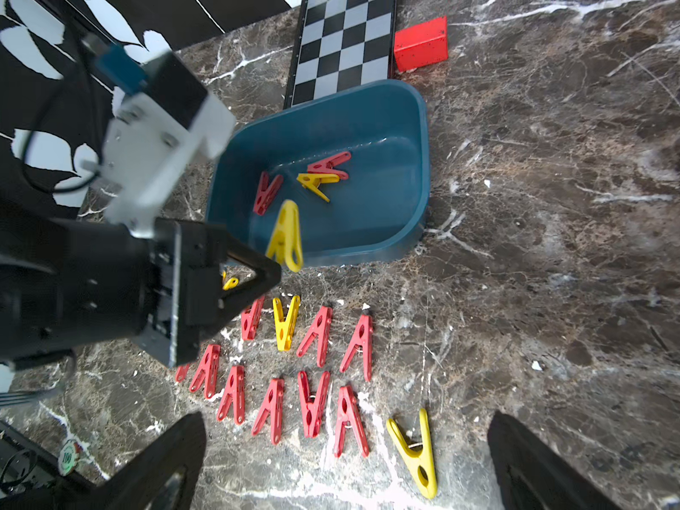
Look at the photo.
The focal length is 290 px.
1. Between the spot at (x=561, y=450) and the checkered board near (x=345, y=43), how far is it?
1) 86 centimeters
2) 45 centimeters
2
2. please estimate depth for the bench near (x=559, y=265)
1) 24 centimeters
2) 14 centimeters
1
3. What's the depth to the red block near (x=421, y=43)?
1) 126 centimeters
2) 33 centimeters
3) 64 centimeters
2
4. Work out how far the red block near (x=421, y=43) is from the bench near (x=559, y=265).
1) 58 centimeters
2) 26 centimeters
2
